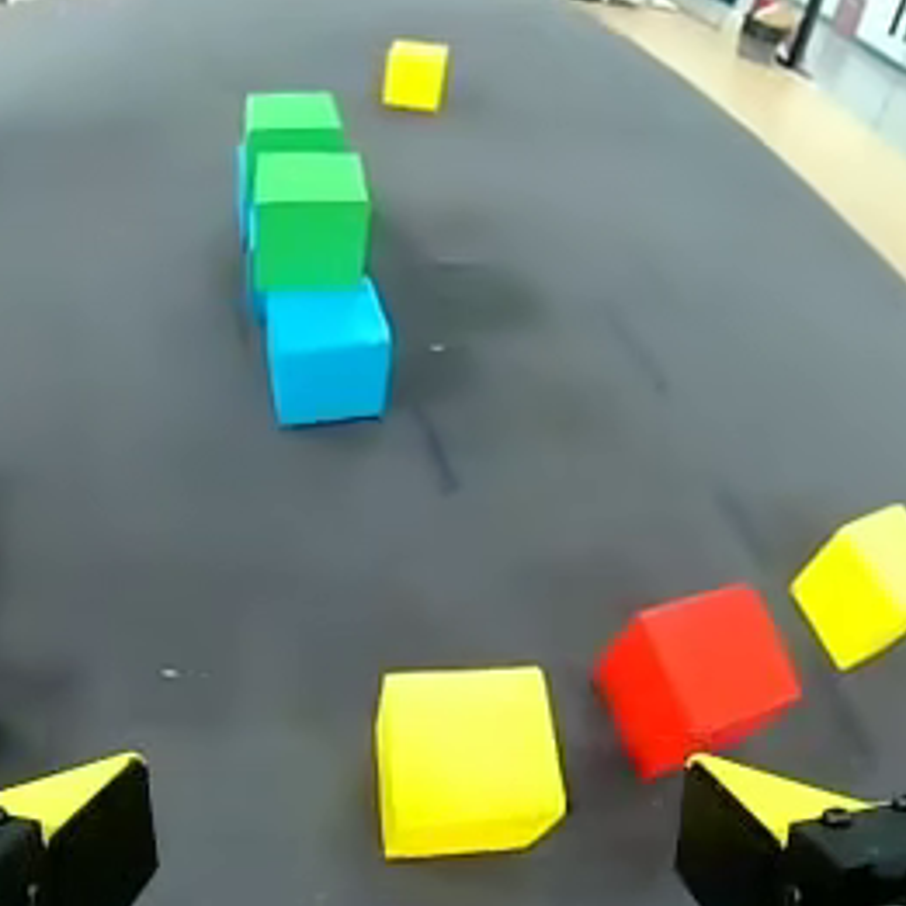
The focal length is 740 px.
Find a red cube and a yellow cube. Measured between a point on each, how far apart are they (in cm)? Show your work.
Red cube: at (692, 675), depth ≈ 14.1 cm
Yellow cube: at (463, 741), depth ≈ 12.7 cm
Gap in the image plane ≈ 4.8 cm
Depth gap = 14.1 − 12.7 = 1.4 cm
Total distance = √(gap in the image plane² + depth gap²) = √(4.8² + 1.4²) = 5.0 cm
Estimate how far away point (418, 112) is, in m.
0.352
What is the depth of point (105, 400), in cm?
20.2
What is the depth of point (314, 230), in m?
0.180
